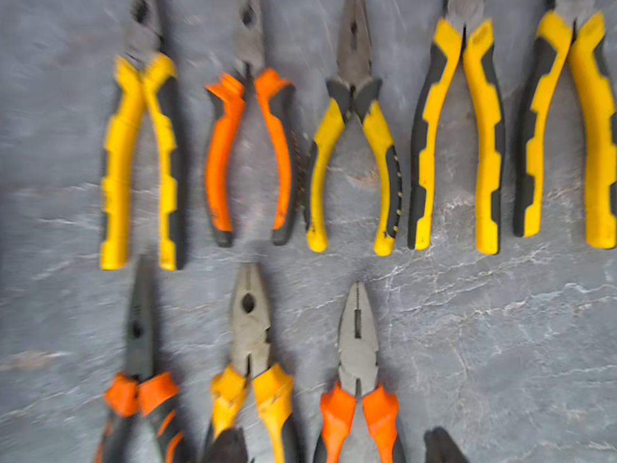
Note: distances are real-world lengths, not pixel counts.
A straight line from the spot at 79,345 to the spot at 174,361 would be 2.5 in long.
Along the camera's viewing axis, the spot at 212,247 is 10.2 in out.
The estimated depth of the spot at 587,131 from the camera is 8.6 in.
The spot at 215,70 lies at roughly 10.5 in from the camera.
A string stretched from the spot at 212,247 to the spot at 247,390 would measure 3.4 in.
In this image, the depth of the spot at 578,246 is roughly 8.9 in.
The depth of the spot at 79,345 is 10.6 in.
